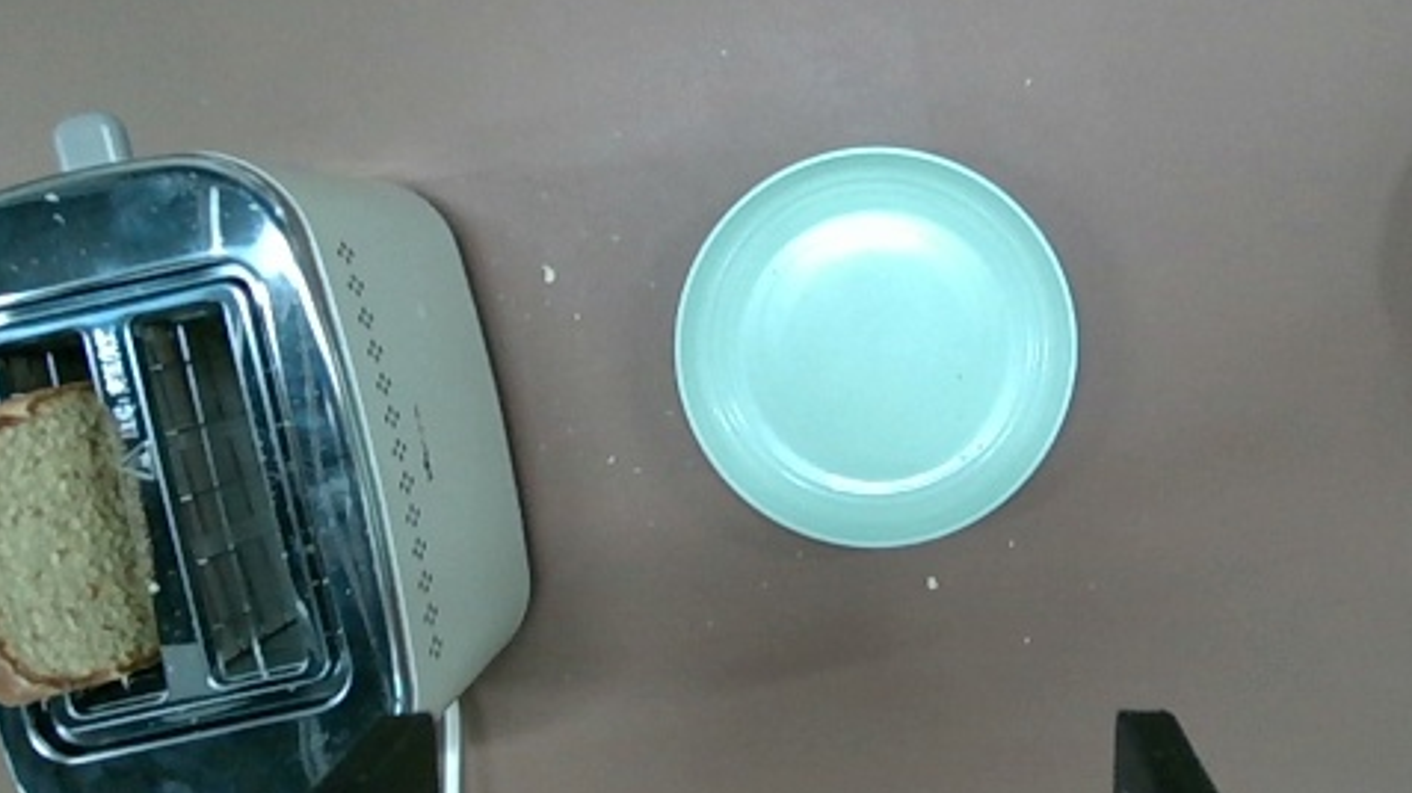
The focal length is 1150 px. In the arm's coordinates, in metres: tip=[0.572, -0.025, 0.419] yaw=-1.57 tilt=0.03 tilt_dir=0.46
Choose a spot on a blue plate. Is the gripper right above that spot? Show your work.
Blue plate: pixel (874, 347)
Where the gripper would land: (845, 374)
Gap right in the picture ≈ 0.015 m
Gap up in the picture ≈ 0.014 m
Picture right, in the arm's axes = (cos(yaw), sin(yaw)) = (cos(-1.57), sin(-1.57)) = (0.001, -1.000)
Picture up, in the arm's axes = (-sin(yaw), cos(yaw)) = (1.000, 0.001)
Move = gap right * picture right + gap up * picture up = 0.015 * (0.001, -1.000) + 0.014 * (1.000, 0.001) = (0.014, -0.015) m
Goal = tip + move = (0.572, -0.025) + (0.014, -0.015) = (0.586, -0.040) m
Distance to move = sqrt(0.014^2 + (-0.015)^2) = 0.021 m
Lined up (within 0.02 m)? 0.021 >= 0.02, so no
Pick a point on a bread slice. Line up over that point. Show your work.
Bread slice: pixel (25, 525)
Where the gripper would land: (845, 374)
Gap right in the picture ≈ -0.276 m
Gap up in the picture ≈ -0.023 m
Picture right, in the arm's axes = (cos(yaw), sin(yaw)) = (cos(-1.57), sin(-1.57)) = (0.001, -1.000)
Picture up, in the arm's axes = (-sin(yaw), cos(yaw)) = (1.000, 0.001)
Move = gap right * picture right + gap up * picture up = -0.276 * (0.001, -1.000) + (-0.023) * (1.000, 0.001) = (-0.023, 0.276) m
Goal = tip + move = (0.572, -0.025) + (-0.023, 0.276) = (0.549, 0.251) m
Distance to move = sqrt((-0.023)^2 + 0.276^2) = 0.277 m
Lined up to begin with (within 0.02 m)? 0.277 >= 0.02, so no
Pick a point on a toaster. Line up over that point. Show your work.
Toaster: pixel (273, 332)
Where the gripper would land: (845, 374)
Gap right in the picture ≈ -0.200 m
Gap up in the picture ≈ 0.040 m
Picture right, in the arm's axes = (cos(yaw), sin(yaw)) = (cos(-1.57), sin(-1.57)) = (0.001, -1.000)
Picture up, in the arm's axes = (-sin(yaw), cos(yaw)) = (1.000, 0.001)
Move = gap right * picture right + gap up * picture up = -0.200 * (0.001, -1.000) + 0.040 * (1.000, 0.001) = (0.040, 0.200) m
Goal = tip + move = (0.572, -0.025) + (0.040, 0.200) = (0.612, 0.175) m
Distance to move = sqrt(0.040^2 + 0.200^2) = 0.204 m
Lined up to begin with (within 0.02 m)? 0.204 >= 0.02, so no
